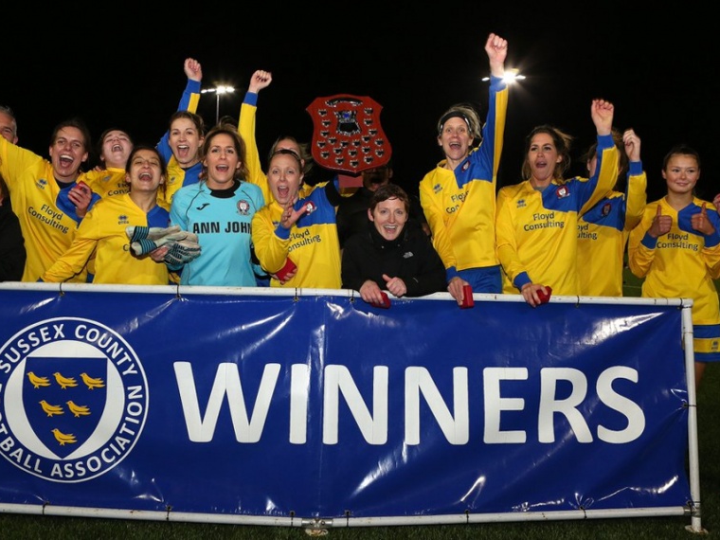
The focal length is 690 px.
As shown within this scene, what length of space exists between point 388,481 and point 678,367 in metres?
1.76

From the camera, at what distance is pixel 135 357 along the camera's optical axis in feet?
12.0

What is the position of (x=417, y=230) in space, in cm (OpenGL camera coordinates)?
(35, 24, -421)

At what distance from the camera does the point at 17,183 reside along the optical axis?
5023mm

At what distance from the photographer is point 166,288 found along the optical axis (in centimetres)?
367

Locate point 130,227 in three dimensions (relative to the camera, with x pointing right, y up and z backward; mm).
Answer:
(-1259, 231, -3771)

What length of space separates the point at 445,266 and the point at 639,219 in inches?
62.4

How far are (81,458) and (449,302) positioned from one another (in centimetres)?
213

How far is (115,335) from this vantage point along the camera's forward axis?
3659mm

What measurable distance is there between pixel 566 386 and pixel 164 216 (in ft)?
8.91

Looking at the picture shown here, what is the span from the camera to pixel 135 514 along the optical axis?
3.59 m

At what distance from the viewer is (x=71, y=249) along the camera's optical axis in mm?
4264

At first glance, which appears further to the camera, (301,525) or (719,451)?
(719,451)

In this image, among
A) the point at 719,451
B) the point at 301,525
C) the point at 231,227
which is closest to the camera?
the point at 301,525

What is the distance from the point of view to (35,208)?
194 inches

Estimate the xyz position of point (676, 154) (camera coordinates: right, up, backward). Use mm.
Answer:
(2232, 811, -4885)

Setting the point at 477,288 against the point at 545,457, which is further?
the point at 477,288

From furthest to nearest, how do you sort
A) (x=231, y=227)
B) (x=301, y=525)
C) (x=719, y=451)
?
(x=719, y=451) > (x=231, y=227) > (x=301, y=525)

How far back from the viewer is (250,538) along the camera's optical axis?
141 inches

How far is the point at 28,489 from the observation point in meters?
3.65

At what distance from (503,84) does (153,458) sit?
3.25 meters

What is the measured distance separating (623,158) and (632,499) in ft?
8.49

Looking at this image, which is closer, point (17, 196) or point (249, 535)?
point (249, 535)
